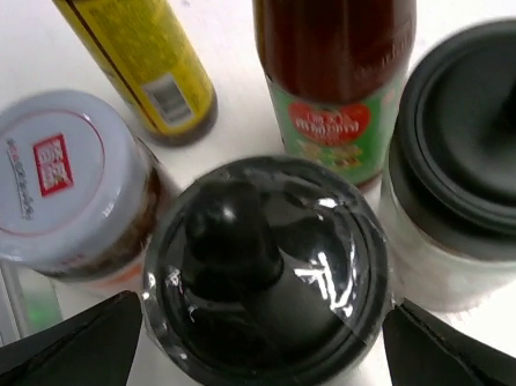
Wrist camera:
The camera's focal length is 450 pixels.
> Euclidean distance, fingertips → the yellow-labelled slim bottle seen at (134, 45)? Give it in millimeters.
113 mm.
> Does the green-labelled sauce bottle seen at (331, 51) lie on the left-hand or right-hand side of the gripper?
Right.
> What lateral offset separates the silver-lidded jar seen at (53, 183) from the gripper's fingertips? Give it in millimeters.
Left by 64 mm.
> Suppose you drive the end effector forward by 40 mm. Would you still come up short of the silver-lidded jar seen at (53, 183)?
No.
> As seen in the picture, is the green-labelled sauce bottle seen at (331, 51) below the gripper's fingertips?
No.
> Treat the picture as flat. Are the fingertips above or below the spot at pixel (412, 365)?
Above.
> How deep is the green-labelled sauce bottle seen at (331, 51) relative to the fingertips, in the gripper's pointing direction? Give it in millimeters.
42 mm.
